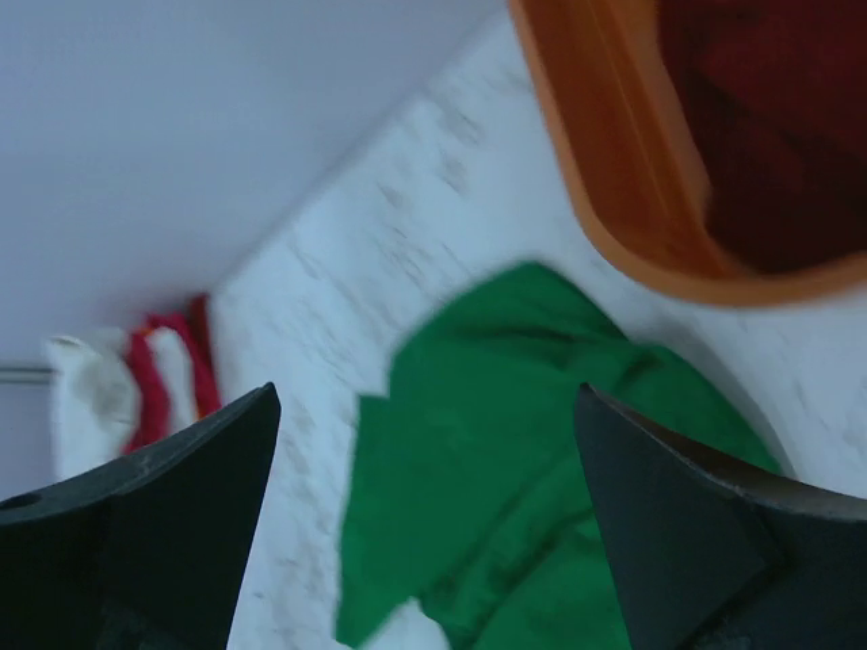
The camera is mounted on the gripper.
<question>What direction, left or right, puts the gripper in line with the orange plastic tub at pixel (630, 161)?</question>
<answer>Right</answer>
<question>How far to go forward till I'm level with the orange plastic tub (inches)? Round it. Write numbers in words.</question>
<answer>Seven inches</answer>
